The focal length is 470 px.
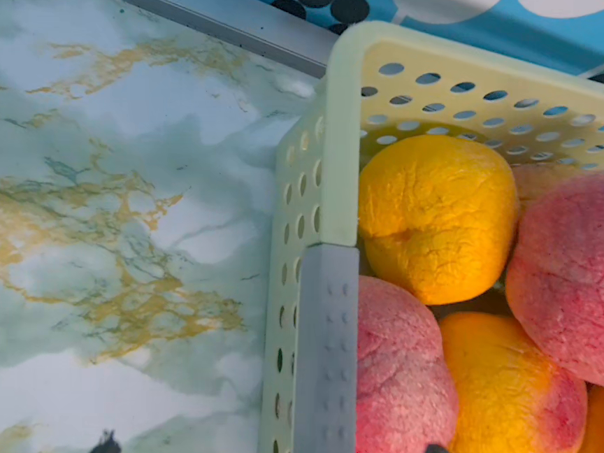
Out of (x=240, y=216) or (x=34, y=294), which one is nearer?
(x=34, y=294)

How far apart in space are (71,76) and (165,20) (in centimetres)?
5.0

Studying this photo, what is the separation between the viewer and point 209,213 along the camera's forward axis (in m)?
0.20

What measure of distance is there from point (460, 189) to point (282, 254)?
0.07m

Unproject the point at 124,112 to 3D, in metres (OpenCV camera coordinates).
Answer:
(-0.076, -0.046, 0.192)

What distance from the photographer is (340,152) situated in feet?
0.45

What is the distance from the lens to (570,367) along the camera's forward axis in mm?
173

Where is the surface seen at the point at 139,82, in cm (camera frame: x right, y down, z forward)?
(-7.1, -5.9, 19.6)

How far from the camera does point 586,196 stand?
0.17m

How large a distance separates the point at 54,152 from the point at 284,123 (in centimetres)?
10.3

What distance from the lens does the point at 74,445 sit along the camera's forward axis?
0.16 metres

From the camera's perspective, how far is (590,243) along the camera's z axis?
6.34 inches

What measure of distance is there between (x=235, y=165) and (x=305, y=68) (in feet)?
0.22

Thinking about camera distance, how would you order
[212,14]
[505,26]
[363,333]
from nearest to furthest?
[363,333]
[212,14]
[505,26]

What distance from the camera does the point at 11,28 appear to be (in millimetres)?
176

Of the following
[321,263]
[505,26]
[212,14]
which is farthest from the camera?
[505,26]

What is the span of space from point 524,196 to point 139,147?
0.16 metres

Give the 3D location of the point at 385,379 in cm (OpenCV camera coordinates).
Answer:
(2.6, 4.5, 15.6)

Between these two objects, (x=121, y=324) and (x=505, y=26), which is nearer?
(x=121, y=324)

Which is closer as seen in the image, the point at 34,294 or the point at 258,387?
the point at 34,294

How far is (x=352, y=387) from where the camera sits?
0.412 feet

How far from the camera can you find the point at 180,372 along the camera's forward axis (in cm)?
18.4

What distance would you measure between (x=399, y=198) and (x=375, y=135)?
3.4 centimetres
